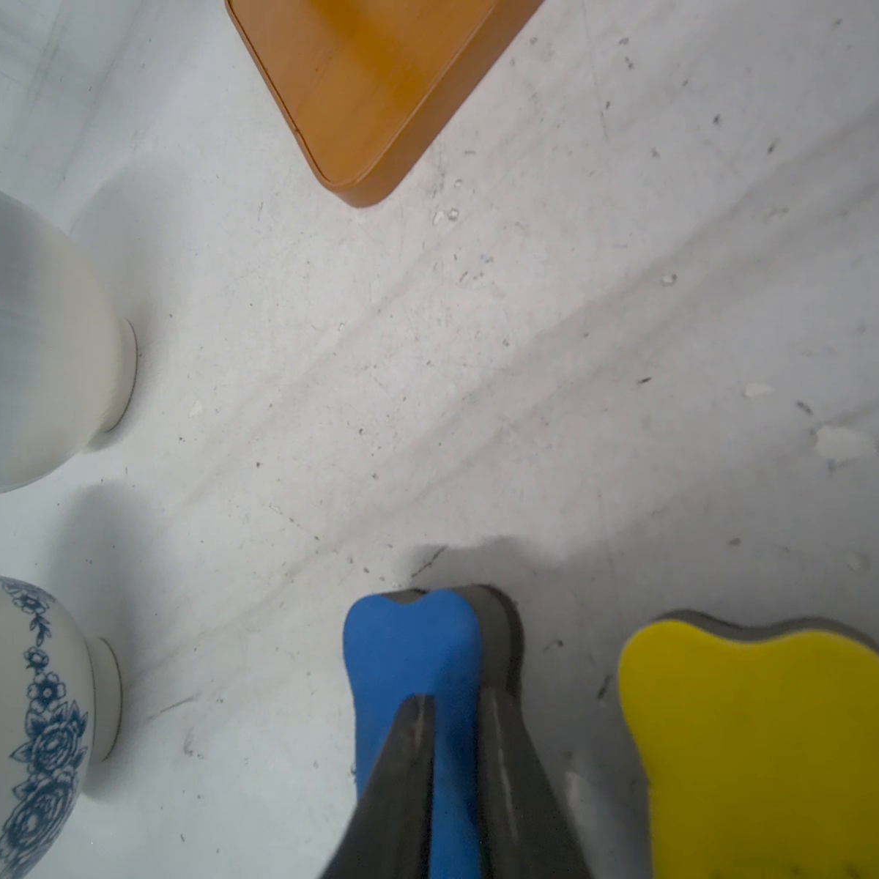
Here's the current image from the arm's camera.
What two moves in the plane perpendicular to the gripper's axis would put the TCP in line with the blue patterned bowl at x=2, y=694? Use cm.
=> You'd move 14.3cm left and 4.8cm down.
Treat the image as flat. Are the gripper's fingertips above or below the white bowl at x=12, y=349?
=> The gripper's fingertips appear below the white bowl at x=12, y=349 in the image.
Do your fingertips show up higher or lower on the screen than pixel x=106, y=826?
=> In the frame, the fingertips appear higher than pixel x=106, y=826.
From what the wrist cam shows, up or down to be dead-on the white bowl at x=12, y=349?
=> In the picture, up.
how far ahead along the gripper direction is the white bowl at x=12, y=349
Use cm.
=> About 10.1cm, forward only.
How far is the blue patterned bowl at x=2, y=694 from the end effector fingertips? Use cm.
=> I estimate 15.7cm.
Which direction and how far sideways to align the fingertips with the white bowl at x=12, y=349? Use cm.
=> Best guess: 15.4cm left.
